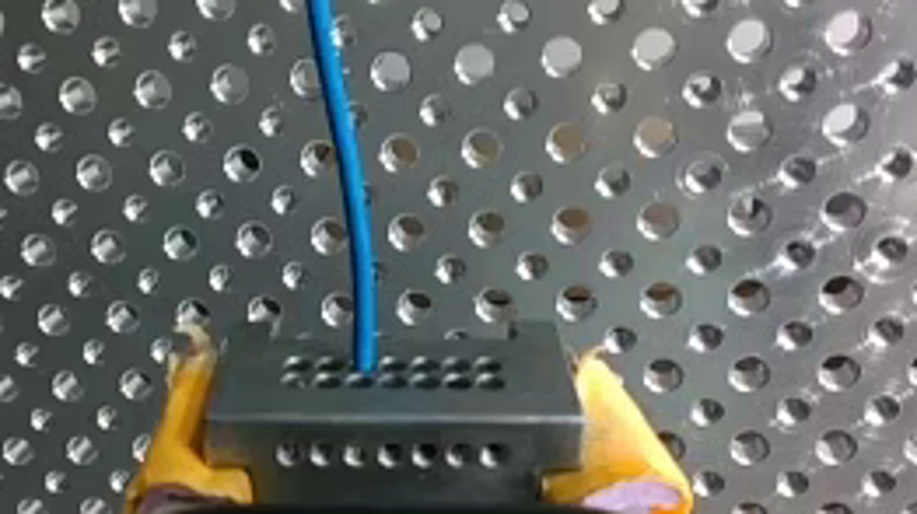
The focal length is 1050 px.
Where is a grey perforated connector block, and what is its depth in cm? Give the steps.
Position in the image: (446, 428)
Endpoints: (207, 417), (578, 412)
Size in the image = sqrt((578 - 207)^2 + (417 - 412)^2) = 371 px
Actual size: about 4.0 cm
Distance = focal length * actual size / size in the image = 1050 * 4.0 / 371 = 11.3 cm
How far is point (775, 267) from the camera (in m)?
0.248
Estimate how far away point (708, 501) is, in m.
0.271
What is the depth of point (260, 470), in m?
0.116
